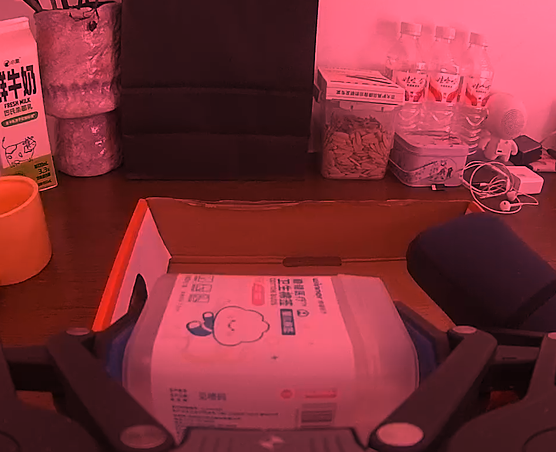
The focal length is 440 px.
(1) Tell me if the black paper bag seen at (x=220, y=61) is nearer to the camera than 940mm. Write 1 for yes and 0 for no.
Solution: 1
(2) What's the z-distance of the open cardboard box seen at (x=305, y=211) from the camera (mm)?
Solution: 409
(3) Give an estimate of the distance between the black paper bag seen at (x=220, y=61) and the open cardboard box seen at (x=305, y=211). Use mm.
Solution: 247
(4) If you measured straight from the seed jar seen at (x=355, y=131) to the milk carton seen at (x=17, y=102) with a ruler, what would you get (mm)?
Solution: 449
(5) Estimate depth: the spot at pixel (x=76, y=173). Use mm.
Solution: 580
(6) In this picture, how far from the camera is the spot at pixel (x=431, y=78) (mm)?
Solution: 628
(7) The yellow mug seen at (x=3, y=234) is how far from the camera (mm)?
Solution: 342
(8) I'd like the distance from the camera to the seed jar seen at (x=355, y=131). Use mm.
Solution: 582
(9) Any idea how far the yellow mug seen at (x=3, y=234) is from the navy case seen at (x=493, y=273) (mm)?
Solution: 382
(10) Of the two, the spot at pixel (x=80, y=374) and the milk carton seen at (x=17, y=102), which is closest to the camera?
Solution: spot at pixel (x=80, y=374)
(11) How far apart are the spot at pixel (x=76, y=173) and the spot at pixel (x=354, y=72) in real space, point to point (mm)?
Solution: 426
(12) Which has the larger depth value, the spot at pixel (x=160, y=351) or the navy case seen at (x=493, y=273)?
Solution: navy case seen at (x=493, y=273)
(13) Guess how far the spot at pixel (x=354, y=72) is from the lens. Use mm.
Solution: 595
